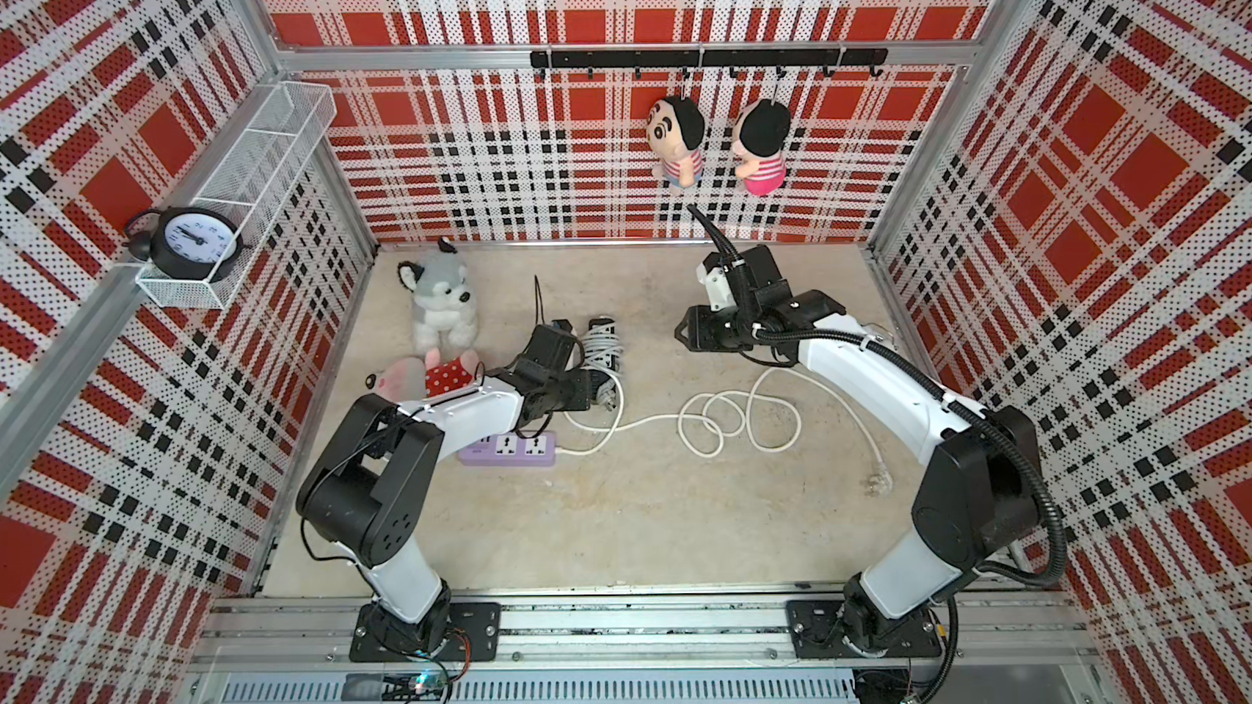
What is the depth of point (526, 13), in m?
0.880
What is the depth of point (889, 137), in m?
1.067
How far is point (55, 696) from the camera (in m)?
0.553
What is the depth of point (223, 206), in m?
0.748
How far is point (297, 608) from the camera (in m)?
0.780
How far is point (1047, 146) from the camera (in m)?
0.809
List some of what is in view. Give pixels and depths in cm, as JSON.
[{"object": "black hook rail", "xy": [781, 58], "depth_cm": 89.9}, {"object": "hanging doll pink shirt", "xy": [758, 154], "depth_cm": 98.3}, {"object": "grey husky plush toy", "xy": [444, 320], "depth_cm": 99.7}, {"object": "white wire mesh shelf", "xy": [276, 133], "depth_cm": 80.2}, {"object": "black alarm clock", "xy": [203, 244], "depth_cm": 65.7}, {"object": "hanging doll striped shirt", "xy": [675, 125], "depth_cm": 92.8}]
